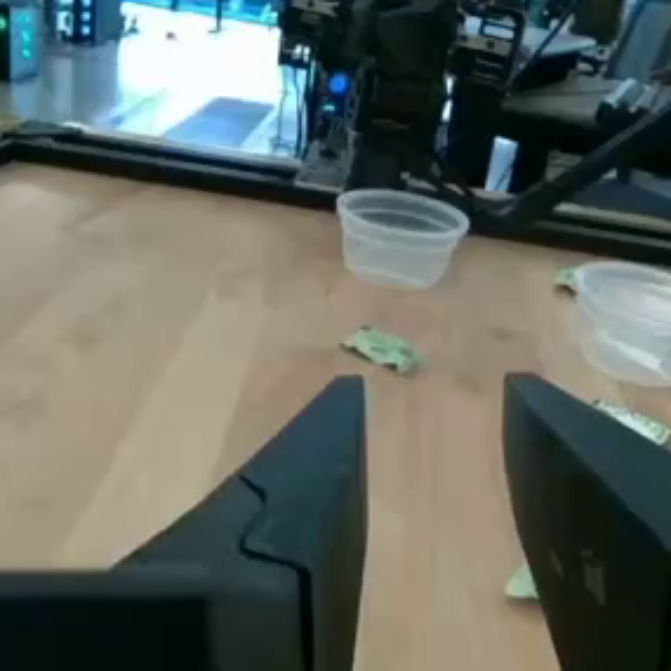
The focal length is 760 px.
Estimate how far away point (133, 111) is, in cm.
365.8
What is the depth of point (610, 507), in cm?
7.0
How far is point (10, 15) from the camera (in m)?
4.377
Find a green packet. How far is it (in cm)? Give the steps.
Pixel: (370, 342)
Edge pixels: (352, 336), (420, 363)
Apparent size = sqrt((420 - 352)^2 + (363 - 336)^2) = 73 px
Actual size ≈ 4.9 cm
Distance from the camera = focal length * actual size / apparent size = 760 * 4.9 / 73 = 51.0 cm
